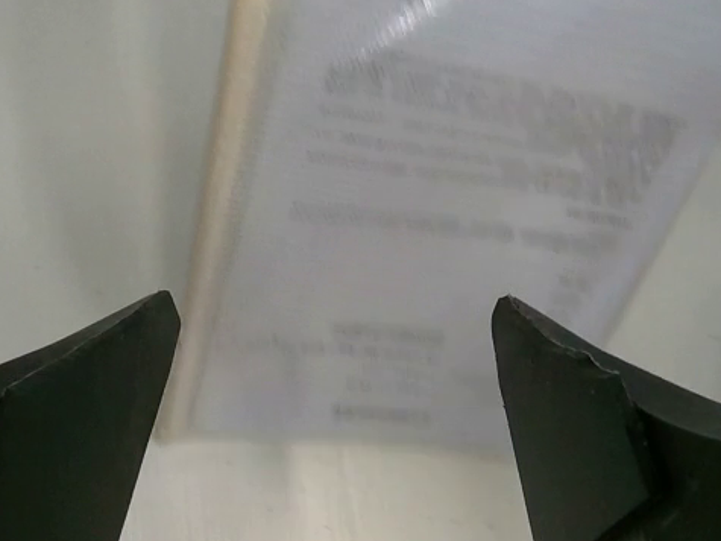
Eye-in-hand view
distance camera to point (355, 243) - 242 mm
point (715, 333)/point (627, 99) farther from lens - point (715, 333)
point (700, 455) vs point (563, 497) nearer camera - point (700, 455)
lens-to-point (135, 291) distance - 355 mm
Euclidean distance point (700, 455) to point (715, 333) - 433 mm
